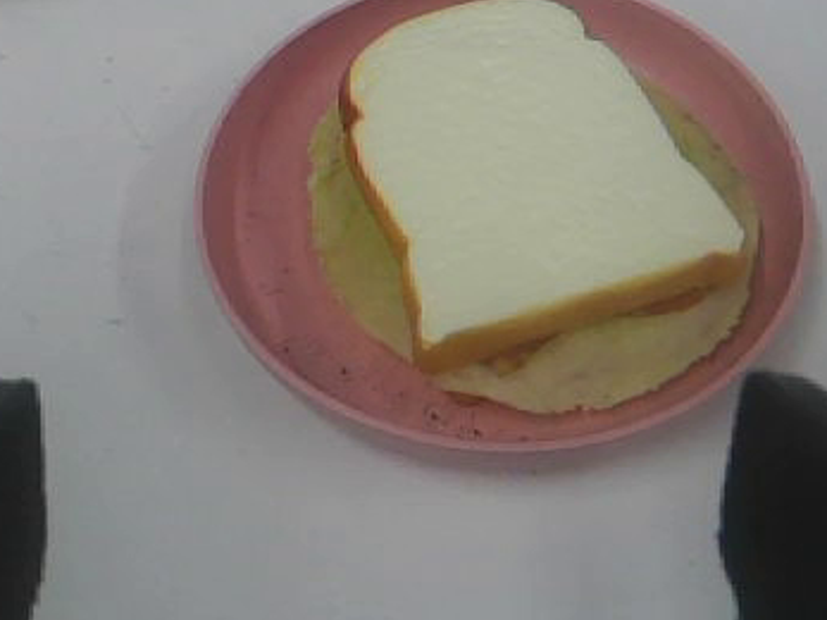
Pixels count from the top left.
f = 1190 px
1. How far is it, along the gripper's heading, from the fingertips to the pink plate located at x=291, y=320? Use centimeters. Roughly is fine.
26 centimeters
2. For alignment with the pink plate located at x=291, y=320, is a left correction of the hand required?
Yes
